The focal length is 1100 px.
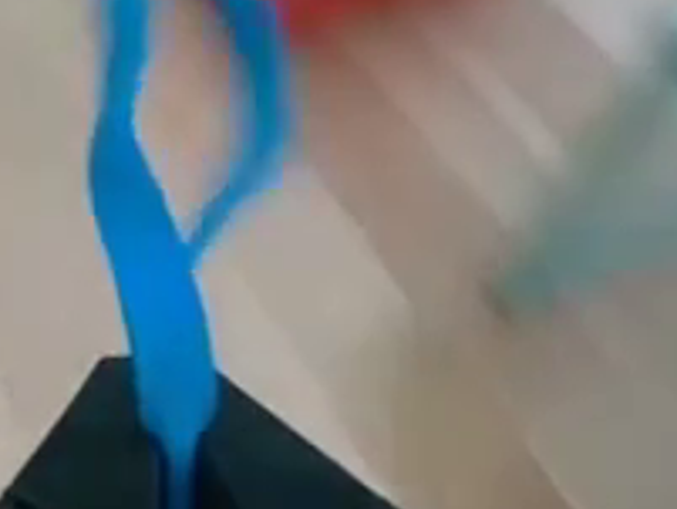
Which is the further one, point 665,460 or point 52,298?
point 665,460

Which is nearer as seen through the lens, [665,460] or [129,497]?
[129,497]

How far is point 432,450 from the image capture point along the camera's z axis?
1.216 feet

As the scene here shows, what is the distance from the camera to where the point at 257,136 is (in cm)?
40.7

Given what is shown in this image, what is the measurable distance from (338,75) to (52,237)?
0.135m

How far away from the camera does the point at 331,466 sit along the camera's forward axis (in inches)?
3.31

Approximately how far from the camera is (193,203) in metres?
0.389

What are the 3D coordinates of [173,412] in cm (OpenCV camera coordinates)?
(-1.4, 1.3, 9.1)

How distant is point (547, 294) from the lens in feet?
1.337

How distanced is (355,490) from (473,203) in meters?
0.349

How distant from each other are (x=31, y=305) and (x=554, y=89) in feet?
0.748

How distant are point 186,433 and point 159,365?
0.012 metres

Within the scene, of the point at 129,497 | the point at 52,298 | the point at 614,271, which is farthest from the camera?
the point at 614,271

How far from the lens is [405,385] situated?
0.379 meters

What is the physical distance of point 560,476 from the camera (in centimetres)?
38.0

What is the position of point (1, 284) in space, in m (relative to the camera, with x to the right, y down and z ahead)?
(-0.112, 0.010, 0.352)

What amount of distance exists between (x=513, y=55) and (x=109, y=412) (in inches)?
15.67

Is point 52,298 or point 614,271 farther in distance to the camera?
point 614,271

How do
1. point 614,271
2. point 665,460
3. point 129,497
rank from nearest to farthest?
1. point 129,497
2. point 665,460
3. point 614,271

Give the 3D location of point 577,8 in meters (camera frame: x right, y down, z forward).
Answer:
(0.095, -0.102, 0.488)

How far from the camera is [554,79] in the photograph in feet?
1.527

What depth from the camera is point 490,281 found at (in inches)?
16.11
